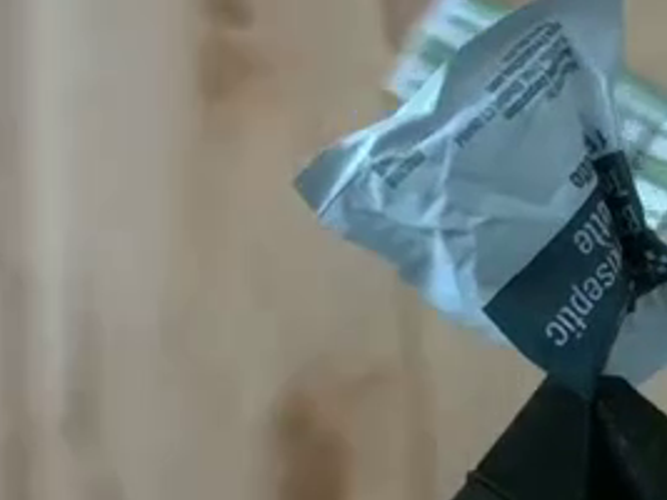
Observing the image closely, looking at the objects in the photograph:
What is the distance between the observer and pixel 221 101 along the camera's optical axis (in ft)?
0.717

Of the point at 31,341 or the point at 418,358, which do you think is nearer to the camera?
the point at 418,358

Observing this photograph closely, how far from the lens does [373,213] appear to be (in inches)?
3.72

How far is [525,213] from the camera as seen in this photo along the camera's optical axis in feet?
0.317

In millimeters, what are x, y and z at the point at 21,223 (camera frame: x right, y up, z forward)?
(-75, 6, 224)

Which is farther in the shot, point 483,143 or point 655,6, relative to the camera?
point 655,6

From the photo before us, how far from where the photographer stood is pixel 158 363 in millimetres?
210

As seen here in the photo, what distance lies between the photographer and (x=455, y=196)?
94 millimetres

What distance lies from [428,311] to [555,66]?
4.24 inches

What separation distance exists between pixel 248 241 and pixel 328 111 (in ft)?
0.125

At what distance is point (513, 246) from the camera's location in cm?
9.6

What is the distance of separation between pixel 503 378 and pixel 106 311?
99mm

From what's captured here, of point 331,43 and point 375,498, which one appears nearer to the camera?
point 375,498

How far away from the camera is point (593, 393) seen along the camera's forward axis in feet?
0.312

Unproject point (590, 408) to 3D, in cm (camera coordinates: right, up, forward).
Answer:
(3.0, -1.9, 9.1)

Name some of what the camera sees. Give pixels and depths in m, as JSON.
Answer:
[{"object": "crumpled white-grey packet", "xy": [498, 181], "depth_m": 0.095}, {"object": "dark label", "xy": [588, 326], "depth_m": 0.099}]

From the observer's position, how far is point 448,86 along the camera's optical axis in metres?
0.094

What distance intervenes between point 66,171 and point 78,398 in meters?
0.057
